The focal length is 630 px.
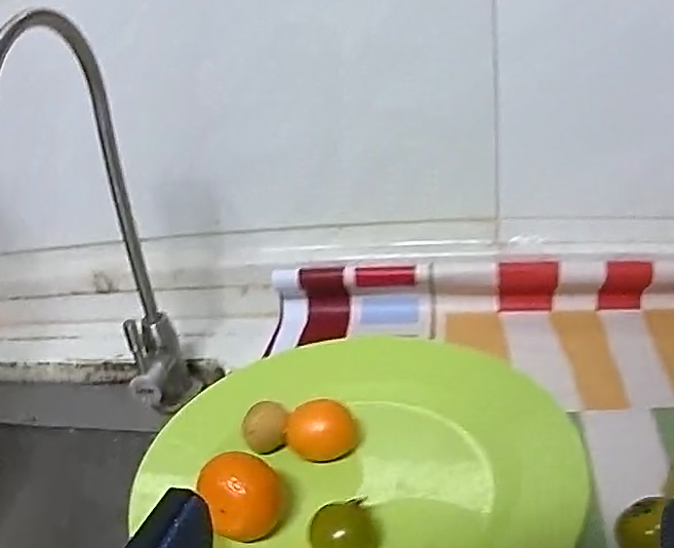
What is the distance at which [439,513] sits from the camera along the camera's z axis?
0.897 ft

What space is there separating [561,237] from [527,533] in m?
0.238

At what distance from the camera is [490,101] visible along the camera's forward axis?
38.9 cm

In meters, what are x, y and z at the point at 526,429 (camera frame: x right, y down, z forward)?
(0.095, 0.078, 0.300)

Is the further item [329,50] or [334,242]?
[334,242]

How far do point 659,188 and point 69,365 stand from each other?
0.454 meters

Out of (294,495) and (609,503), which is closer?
(609,503)

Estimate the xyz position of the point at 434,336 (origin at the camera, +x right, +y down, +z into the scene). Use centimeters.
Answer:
(6.5, 4.1, 41.7)

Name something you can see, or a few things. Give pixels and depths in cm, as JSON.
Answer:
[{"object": "dark green tomato", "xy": [342, 533], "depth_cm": 24.6}, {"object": "lime-green plate", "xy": [496, 451], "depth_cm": 29.8}, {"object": "mandarin", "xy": [239, 497], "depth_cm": 26.1}, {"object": "small tan fruit", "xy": [267, 425], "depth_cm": 31.8}]

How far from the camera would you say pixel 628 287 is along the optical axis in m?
0.402

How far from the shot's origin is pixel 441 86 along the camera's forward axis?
390 millimetres

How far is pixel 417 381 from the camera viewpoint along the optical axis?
353 millimetres

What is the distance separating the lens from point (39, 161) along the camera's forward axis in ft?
1.518

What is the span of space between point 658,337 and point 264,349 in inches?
10.62

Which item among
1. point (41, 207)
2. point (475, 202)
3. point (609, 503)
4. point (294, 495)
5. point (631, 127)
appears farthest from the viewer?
point (41, 207)

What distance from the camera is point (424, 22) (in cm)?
37.3

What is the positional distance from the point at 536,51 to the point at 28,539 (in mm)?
560

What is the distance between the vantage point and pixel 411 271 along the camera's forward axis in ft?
1.378
